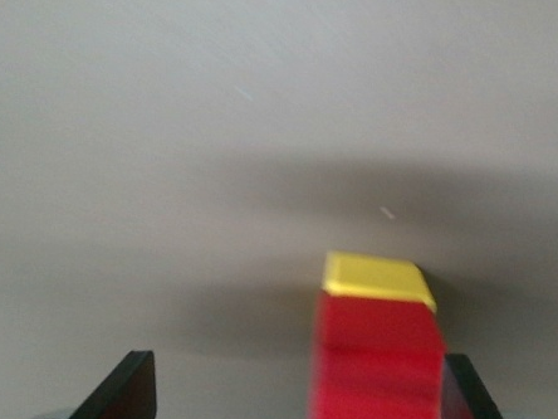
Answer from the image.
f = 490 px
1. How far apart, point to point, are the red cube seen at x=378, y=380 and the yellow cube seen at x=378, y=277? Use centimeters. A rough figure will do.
I get 7 cm.
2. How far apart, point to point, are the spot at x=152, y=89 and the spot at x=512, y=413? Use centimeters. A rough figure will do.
I get 28 cm.
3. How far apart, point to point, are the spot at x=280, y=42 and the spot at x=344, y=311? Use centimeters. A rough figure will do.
I get 14 cm.
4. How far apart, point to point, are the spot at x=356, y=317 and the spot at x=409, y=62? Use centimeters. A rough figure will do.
I get 13 cm.
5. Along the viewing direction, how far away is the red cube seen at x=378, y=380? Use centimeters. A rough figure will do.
About 18 cm.
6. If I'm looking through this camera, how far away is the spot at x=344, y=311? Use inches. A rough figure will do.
Around 8 in.
